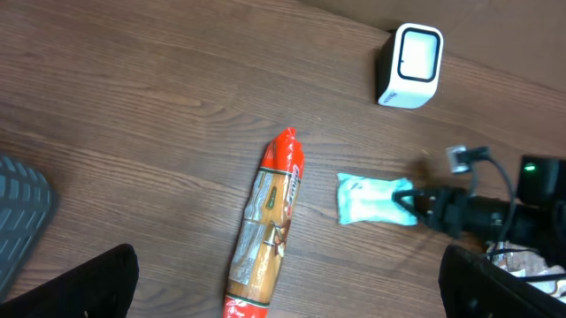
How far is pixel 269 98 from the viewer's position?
49.1 centimetres

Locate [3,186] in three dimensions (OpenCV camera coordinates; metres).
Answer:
(-0.283, 0.027, 0.286)

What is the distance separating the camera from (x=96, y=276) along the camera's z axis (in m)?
0.07

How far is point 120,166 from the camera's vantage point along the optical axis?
16.59 inches

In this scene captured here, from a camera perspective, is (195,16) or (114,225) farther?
(195,16)

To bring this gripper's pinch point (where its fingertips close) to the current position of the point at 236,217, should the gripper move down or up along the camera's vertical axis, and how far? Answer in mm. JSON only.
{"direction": "down", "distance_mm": 54}

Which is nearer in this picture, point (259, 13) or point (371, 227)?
point (371, 227)

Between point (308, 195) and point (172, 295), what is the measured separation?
244mm

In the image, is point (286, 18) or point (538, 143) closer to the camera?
point (286, 18)

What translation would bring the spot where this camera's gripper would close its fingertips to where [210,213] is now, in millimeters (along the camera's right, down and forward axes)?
(-110, 47, 336)

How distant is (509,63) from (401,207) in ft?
1.33

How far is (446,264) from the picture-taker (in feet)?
0.30

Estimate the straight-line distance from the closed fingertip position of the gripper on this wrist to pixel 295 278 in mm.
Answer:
370

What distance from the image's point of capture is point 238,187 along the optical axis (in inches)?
17.61

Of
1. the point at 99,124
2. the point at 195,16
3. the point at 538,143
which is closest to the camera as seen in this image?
the point at 99,124

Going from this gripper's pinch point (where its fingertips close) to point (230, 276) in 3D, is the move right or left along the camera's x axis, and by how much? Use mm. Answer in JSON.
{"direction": "left", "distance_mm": 72}

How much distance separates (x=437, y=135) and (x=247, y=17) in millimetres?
416

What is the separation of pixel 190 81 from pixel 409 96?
0.37 meters

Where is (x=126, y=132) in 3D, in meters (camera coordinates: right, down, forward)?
(-0.241, -0.042, 0.434)

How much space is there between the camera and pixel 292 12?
0.54 meters

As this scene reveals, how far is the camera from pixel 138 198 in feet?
1.37

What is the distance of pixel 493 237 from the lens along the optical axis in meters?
0.38

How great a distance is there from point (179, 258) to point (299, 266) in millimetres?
176

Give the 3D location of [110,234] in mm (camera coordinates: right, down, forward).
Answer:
(-244, 105, 400)

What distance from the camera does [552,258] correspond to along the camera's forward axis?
0.32m

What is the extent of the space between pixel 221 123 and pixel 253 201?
14.1cm

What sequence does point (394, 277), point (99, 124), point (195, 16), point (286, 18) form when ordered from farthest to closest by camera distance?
point (286, 18)
point (195, 16)
point (394, 277)
point (99, 124)
